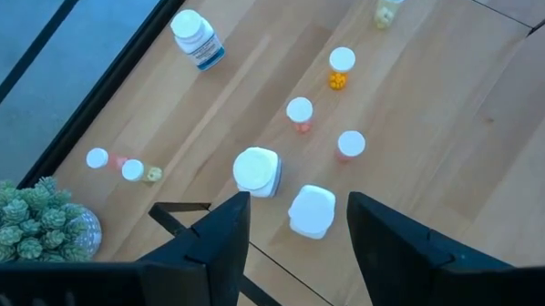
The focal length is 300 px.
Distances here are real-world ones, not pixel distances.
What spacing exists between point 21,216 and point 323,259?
34.0 cm

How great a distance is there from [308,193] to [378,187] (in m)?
0.12

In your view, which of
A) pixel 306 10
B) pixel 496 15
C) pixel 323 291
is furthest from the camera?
pixel 306 10

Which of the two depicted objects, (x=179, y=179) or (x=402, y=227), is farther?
(x=179, y=179)

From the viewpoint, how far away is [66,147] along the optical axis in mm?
452

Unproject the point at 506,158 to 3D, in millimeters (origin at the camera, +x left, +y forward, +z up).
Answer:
(-298, 374, -7)

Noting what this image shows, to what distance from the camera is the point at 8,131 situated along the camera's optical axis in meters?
1.48

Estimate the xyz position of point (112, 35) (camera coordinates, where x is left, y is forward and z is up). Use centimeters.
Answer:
(80.8, 148.2, 59.5)

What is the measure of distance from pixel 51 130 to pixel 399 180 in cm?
165.7

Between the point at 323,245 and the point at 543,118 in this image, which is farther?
the point at 543,118

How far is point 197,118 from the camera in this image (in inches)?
17.38

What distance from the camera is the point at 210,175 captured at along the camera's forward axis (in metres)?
0.42

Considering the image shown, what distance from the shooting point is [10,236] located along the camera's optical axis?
0.984ft

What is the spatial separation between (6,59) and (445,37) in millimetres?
2061

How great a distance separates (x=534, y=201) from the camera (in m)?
0.36

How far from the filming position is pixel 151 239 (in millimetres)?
418

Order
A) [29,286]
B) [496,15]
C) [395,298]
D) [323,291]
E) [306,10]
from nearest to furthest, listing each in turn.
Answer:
[29,286] → [395,298] → [323,291] → [496,15] → [306,10]

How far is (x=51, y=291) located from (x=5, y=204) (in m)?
0.40

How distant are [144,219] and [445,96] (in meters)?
0.43

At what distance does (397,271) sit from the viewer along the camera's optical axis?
7.0 cm

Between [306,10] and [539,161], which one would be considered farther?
[306,10]

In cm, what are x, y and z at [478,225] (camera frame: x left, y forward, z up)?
(-25.7, 36.4, -9.1)

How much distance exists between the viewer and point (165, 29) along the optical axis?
47.5 centimetres
